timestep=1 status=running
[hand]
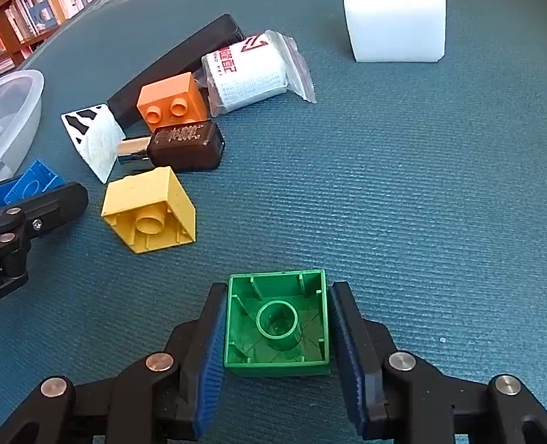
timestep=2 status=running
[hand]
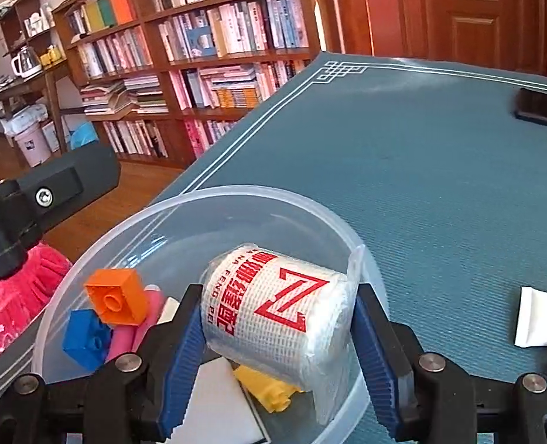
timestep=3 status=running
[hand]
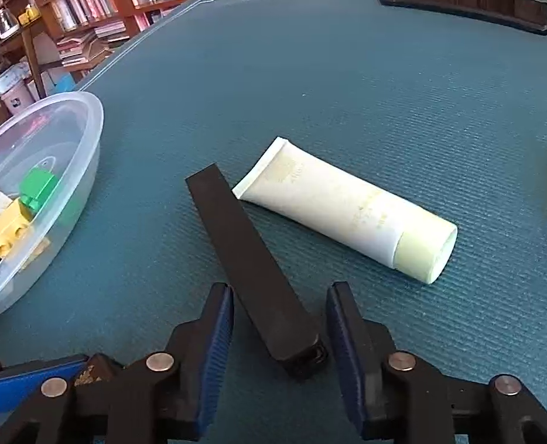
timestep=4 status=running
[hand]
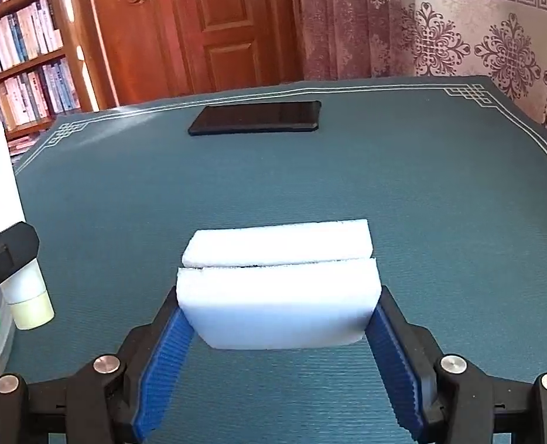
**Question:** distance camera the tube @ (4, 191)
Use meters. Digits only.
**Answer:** 0.133

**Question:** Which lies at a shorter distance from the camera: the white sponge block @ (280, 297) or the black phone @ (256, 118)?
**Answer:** white sponge block

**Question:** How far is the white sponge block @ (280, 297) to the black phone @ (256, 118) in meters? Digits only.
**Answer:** 0.362

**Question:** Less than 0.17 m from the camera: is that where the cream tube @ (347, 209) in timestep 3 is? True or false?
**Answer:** True.

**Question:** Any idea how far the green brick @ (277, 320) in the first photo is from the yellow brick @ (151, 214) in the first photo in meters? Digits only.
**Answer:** 0.067

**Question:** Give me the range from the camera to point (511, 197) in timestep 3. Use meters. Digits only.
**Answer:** 0.133

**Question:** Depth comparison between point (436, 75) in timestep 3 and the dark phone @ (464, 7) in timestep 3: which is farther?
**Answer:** dark phone @ (464, 7) in timestep 3

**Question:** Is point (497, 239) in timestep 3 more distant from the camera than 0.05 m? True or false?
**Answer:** True.

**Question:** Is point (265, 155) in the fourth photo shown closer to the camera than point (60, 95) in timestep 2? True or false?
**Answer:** True.

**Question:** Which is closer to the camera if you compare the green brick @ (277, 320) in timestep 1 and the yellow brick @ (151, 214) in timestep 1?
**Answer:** green brick

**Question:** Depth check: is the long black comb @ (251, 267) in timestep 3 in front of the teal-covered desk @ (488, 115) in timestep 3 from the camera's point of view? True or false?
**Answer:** True.

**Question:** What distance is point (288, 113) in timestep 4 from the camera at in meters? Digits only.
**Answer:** 0.431

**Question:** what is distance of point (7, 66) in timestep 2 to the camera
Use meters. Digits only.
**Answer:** 2.327

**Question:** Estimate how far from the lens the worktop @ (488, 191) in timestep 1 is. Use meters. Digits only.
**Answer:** 0.138

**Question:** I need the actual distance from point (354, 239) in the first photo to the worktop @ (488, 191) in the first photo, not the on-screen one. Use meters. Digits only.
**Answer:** 0.065

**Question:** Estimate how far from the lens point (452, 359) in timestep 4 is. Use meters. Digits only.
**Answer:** 0.077

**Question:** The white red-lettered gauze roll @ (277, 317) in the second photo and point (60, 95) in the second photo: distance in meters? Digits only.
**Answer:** 2.611

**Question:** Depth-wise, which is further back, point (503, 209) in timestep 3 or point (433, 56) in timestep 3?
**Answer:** point (433, 56) in timestep 3

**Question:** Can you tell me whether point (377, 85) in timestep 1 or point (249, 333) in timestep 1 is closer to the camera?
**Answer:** point (249, 333) in timestep 1

